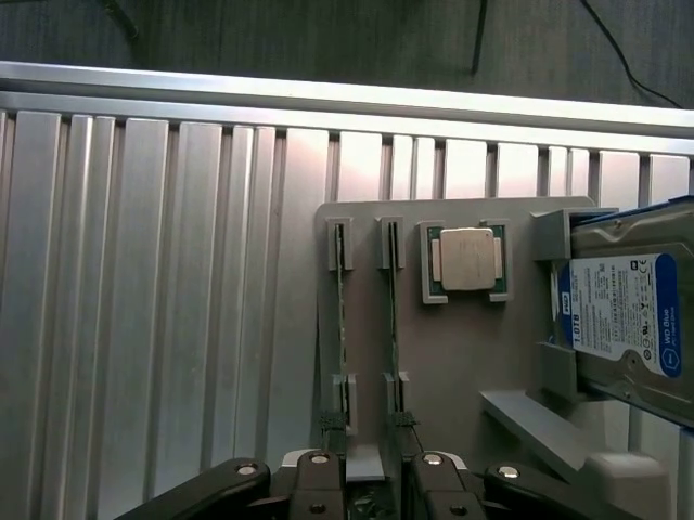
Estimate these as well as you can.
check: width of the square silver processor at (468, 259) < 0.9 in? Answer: no
